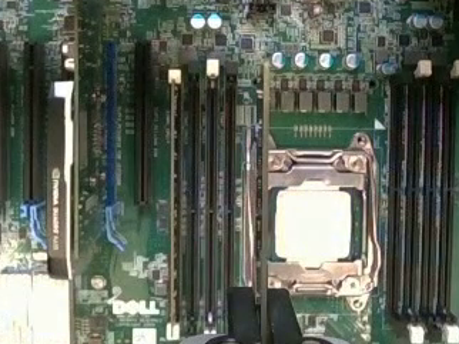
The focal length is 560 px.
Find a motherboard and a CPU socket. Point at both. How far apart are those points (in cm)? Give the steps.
Motherboard: at (136, 142), depth ≈ 31.5 cm
CPU socket: at (325, 254), depth ≈ 31.7 cm
Gap across the image ≈ 12.4 cm
Depth gap = 31.7 − 31.5 = 0.2 cm
Straight-line distance = √(gap across the image² + depth gap²) = √(12.4² + 0.2²) = 12.4 cm
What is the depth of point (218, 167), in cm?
31.8
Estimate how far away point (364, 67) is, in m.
0.321
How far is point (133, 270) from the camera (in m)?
0.322
